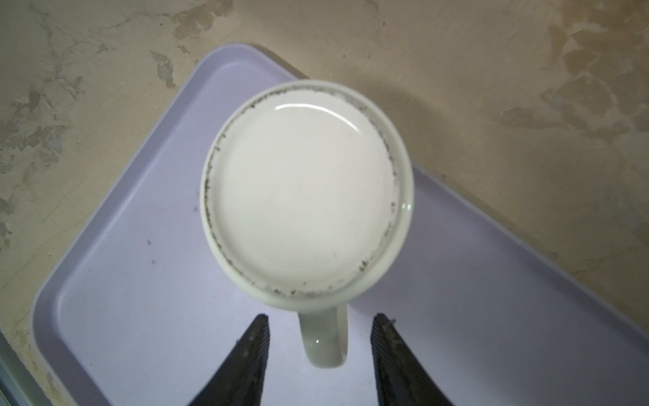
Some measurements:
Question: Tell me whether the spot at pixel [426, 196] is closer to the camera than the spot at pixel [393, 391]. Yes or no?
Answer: No.

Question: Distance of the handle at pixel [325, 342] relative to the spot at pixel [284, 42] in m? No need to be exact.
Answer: 0.19 metres.

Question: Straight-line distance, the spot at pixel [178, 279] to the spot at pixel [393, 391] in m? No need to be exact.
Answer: 0.16 metres.

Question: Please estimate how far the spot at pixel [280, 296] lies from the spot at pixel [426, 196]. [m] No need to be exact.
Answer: 0.12 metres.

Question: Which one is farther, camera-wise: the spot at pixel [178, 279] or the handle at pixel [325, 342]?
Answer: The spot at pixel [178, 279].

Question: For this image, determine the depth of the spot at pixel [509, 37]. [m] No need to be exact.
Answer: 0.16 metres.

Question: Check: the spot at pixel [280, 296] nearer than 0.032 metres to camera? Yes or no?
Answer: No.

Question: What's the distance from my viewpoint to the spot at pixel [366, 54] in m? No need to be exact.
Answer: 0.17 metres.

